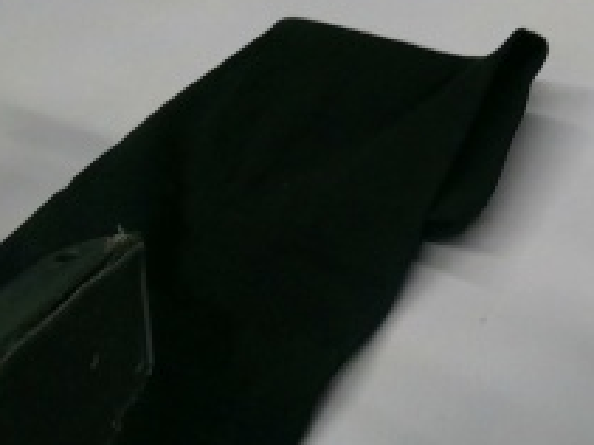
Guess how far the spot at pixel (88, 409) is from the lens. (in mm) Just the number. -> 76
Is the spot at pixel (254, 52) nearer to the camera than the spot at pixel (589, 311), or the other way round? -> spot at pixel (589, 311)
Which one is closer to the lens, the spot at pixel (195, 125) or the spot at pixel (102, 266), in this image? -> spot at pixel (102, 266)
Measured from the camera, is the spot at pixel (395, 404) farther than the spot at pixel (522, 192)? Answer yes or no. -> No.
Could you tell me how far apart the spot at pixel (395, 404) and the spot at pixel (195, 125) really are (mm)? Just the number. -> 208
